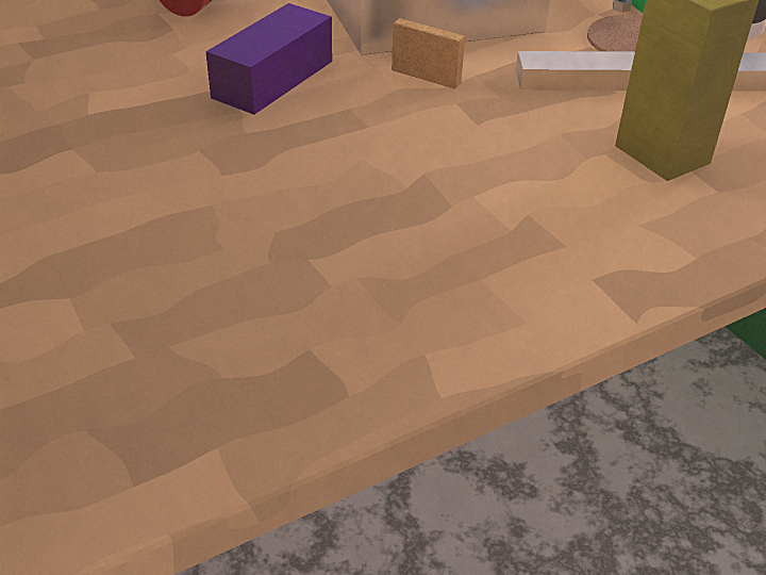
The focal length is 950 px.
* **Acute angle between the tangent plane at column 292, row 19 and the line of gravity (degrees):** 90
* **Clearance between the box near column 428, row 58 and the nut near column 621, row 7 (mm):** 213
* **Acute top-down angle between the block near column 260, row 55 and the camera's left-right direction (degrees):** 57
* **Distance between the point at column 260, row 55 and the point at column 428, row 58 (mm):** 139
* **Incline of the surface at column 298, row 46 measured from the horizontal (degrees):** 90
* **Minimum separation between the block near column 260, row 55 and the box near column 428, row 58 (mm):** 52
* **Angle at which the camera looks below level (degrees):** 41
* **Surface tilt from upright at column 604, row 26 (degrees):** 90
